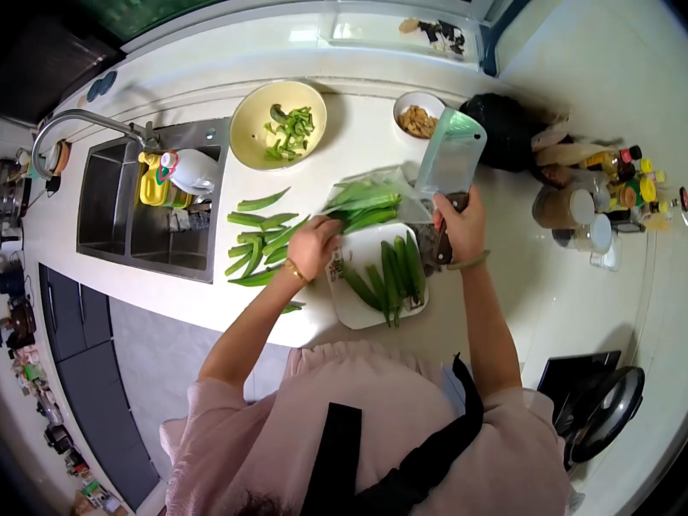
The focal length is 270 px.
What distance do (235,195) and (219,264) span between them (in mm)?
166

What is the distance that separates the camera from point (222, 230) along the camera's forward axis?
0.58m

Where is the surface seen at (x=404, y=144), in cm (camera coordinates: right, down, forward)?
(13.0, -24.7, 52.7)

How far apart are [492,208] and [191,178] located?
708mm

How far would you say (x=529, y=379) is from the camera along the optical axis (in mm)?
546

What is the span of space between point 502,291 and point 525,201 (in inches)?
8.81

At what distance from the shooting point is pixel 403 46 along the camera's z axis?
36.4 centimetres

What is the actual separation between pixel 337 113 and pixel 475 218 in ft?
1.28

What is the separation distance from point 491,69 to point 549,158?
0.24 metres

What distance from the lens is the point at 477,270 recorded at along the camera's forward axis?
12.74 inches

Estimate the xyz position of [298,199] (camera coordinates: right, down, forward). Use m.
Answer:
(-0.097, -0.124, 0.552)

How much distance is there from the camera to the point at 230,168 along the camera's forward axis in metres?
0.56

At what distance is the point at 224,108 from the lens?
543 millimetres

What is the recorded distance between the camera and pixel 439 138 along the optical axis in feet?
1.18

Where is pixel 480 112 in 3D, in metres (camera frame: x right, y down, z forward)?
(0.260, -0.282, 0.404)

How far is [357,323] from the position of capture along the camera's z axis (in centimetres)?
51.8

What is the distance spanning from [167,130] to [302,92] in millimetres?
428

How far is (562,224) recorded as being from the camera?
0.44 meters
